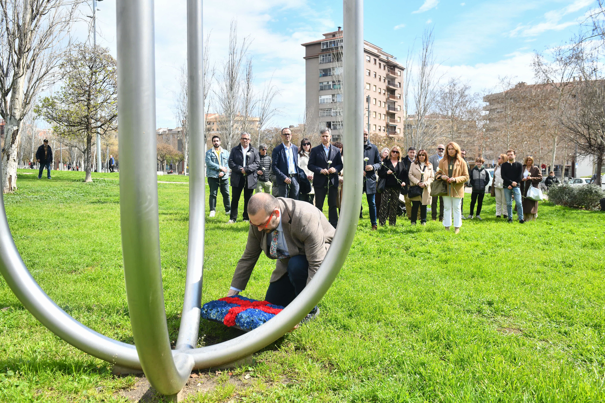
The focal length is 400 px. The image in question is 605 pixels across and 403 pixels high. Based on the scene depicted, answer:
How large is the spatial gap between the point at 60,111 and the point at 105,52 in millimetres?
3538

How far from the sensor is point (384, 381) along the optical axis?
2.98 metres

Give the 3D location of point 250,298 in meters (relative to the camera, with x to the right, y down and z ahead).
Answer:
(-0.57, 1.07, 4.43)

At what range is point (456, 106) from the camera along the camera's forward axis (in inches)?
1759

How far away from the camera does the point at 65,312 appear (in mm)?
2863

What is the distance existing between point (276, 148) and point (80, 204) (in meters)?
7.18

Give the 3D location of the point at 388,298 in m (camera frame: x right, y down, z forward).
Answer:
(1.01, 1.14, 4.73)

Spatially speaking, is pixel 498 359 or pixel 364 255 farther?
pixel 364 255

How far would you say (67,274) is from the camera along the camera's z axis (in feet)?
18.0

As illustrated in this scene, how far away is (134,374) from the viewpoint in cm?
310

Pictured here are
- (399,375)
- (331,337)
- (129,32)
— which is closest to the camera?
(129,32)

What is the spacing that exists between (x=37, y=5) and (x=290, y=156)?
37.1 feet

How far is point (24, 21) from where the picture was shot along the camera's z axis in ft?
44.3

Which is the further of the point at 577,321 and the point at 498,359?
the point at 577,321

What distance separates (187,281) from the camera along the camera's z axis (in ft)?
11.8

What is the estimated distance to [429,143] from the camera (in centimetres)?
4253

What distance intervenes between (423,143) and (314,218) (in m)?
36.3

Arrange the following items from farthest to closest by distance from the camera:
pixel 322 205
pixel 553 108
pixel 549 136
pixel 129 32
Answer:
pixel 549 136 → pixel 553 108 → pixel 322 205 → pixel 129 32

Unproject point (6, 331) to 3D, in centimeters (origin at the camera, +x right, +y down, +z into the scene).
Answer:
(-270, 119, 367)

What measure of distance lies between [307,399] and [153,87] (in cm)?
223

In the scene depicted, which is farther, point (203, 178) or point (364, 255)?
point (364, 255)

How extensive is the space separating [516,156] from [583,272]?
40.3 metres

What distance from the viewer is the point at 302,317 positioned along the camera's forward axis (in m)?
2.94
